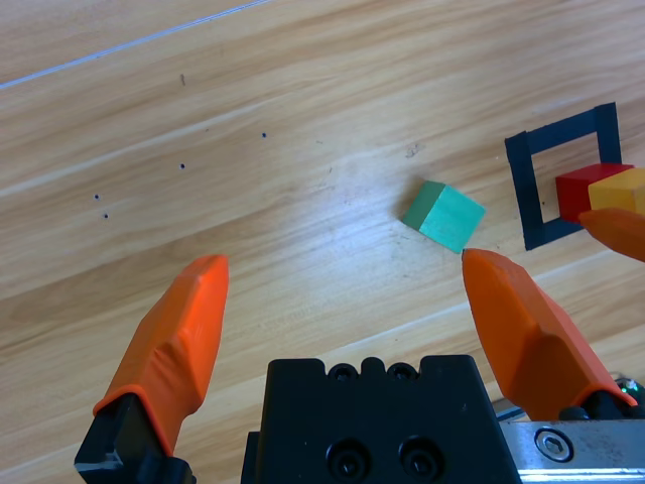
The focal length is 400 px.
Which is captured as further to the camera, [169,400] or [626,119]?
[626,119]

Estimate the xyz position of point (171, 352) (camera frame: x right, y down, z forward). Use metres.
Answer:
(-0.036, 0.026, 0.094)

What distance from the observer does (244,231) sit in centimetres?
32.2

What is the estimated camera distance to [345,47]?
0.299 metres

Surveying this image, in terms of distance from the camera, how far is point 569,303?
375 mm

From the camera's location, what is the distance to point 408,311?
356 mm

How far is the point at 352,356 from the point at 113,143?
263mm

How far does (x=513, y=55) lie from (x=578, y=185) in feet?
0.384

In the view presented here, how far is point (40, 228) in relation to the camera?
30.2cm

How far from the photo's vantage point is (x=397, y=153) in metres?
0.322

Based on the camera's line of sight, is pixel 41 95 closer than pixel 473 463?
No

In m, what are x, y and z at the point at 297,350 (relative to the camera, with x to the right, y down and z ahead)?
(-0.021, 0.093, 0.352)

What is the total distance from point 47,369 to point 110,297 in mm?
84

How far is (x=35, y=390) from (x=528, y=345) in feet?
1.268

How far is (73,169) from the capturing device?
0.970ft

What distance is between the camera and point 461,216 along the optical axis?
0.298m

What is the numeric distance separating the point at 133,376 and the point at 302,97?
263 millimetres

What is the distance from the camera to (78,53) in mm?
279

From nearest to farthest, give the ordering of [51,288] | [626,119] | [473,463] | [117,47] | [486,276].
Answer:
[473,463] < [486,276] < [117,47] < [51,288] < [626,119]

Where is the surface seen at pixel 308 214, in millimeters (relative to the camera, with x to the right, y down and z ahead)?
(-10, -25, 325)

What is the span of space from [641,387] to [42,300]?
0.563m

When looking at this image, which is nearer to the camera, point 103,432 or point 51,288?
point 103,432

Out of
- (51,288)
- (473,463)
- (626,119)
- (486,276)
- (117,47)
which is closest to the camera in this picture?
(473,463)
